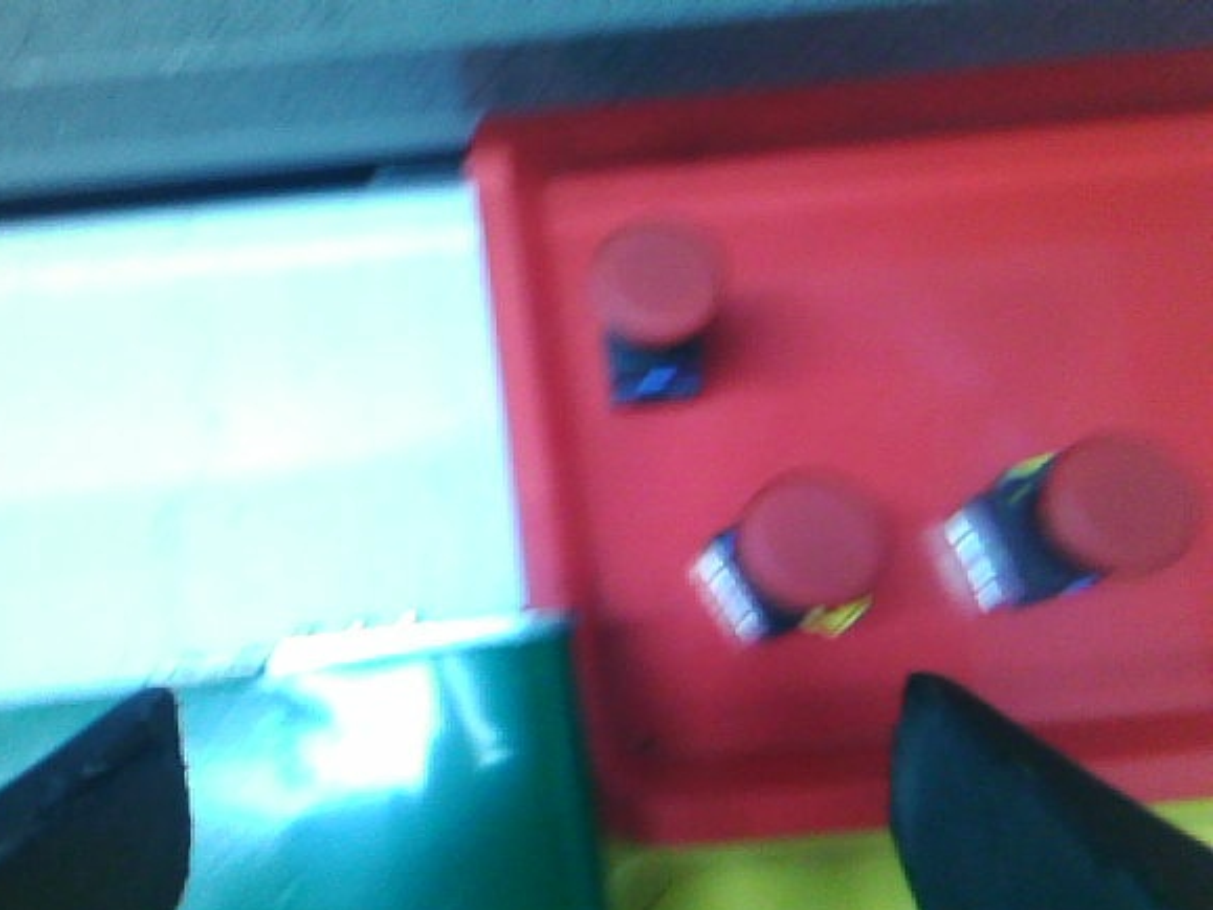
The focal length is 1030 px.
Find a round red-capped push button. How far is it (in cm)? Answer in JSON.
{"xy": [1117, 502], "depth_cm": 26.4}
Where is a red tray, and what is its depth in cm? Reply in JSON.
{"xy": [973, 256], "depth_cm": 36.3}
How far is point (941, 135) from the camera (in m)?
0.369
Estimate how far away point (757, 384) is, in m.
0.353
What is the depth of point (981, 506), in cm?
31.5
